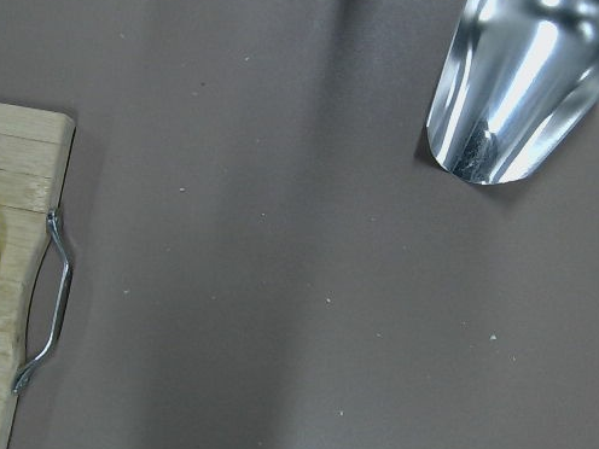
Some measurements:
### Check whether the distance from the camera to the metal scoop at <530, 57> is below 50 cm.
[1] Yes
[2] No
[1]

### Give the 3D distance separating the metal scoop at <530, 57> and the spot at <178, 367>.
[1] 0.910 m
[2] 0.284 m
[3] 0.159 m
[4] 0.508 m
[2]

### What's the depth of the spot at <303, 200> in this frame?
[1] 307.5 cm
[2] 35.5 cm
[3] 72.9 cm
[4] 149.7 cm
[2]

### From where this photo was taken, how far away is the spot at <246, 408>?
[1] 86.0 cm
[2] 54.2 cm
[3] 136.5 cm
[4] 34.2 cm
[4]

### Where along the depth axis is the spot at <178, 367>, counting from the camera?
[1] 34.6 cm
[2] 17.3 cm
[1]

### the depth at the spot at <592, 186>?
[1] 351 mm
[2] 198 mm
[1]

